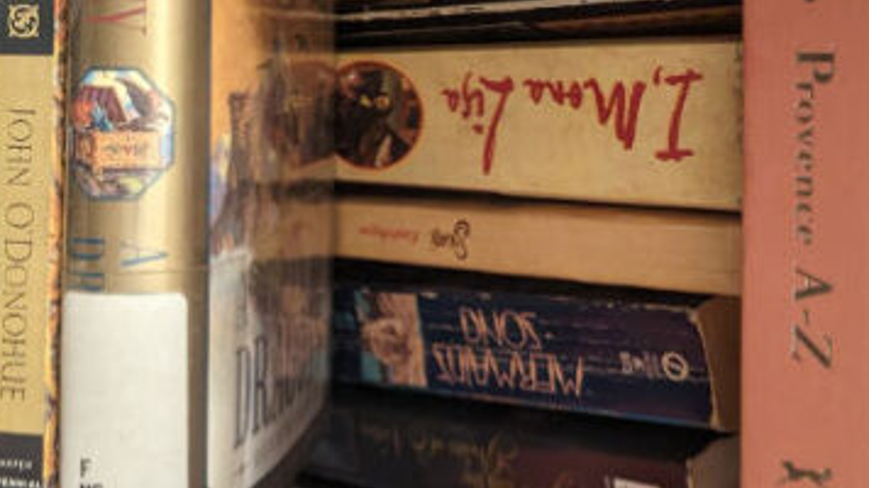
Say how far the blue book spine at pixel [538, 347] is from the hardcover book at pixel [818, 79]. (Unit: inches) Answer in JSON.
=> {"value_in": 3.3}
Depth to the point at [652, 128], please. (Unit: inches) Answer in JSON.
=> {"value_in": 11.1}
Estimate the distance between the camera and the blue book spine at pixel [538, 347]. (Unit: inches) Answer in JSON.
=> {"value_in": 11.6}
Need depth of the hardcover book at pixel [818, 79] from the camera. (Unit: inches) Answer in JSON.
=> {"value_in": 9.8}
